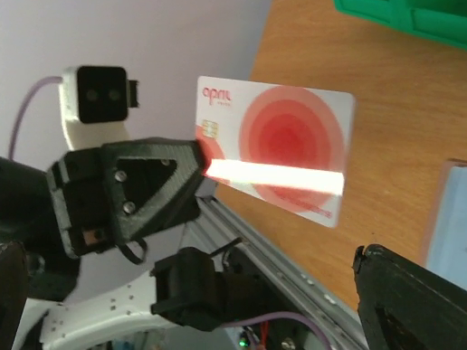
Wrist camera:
Question: Edge to edge, how wide is the card seen at (275, 140)?
1) 11.4cm 2) 5.2cm 3) 1.1cm 4) 2.4cm
Answer: 2) 5.2cm

